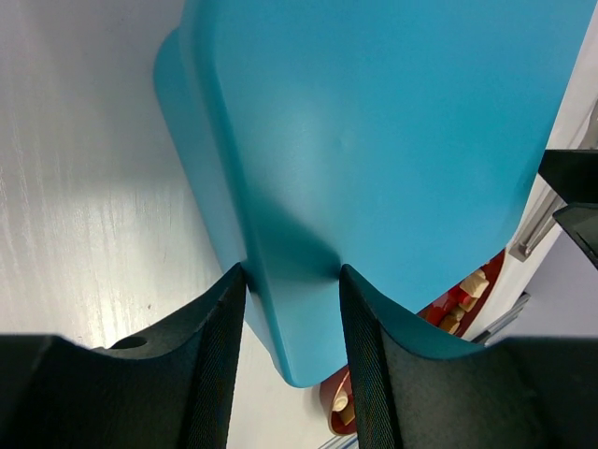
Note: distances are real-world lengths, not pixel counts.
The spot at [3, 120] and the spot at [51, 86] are 1.8 centimeters apart.
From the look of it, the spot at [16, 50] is 10.9 centimeters from the camera.
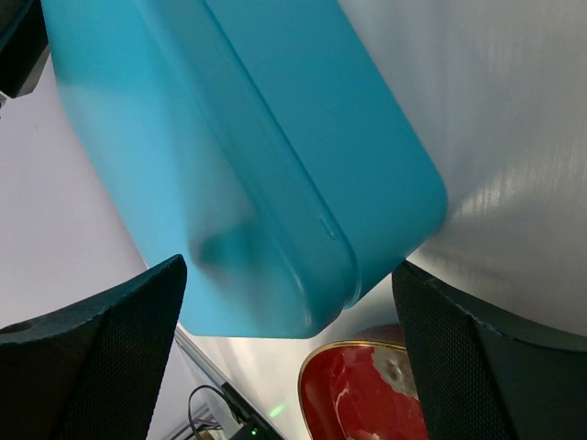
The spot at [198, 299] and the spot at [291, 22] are 12.9 centimeters apart.
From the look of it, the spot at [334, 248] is 10.5 centimeters from the camera.
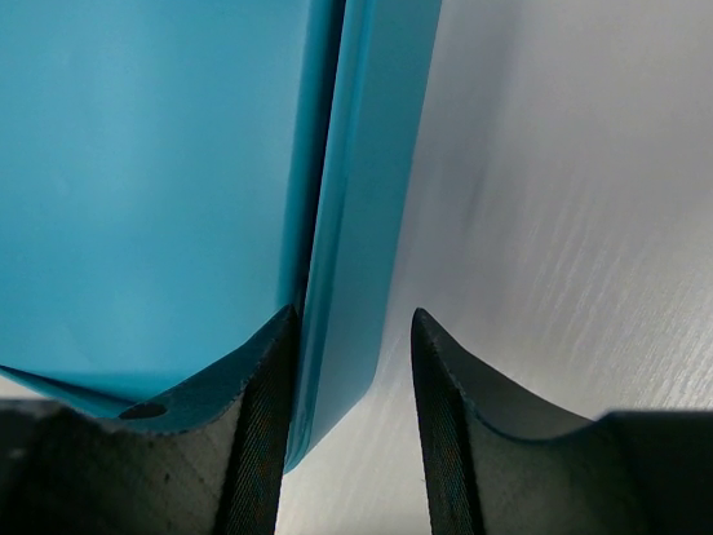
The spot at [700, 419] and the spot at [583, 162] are 12.8 centimeters apart.
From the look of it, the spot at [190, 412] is 7.6 centimeters from the camera.
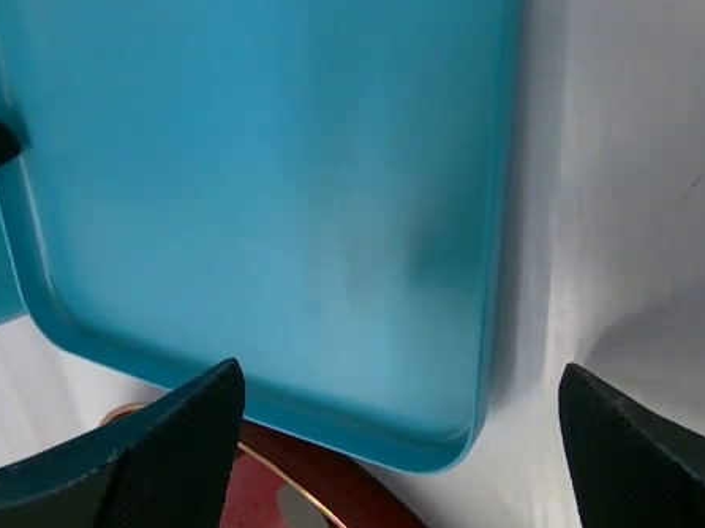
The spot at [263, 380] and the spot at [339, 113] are 9.7 centimeters apart.
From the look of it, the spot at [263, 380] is 21.4 centimeters from the camera.
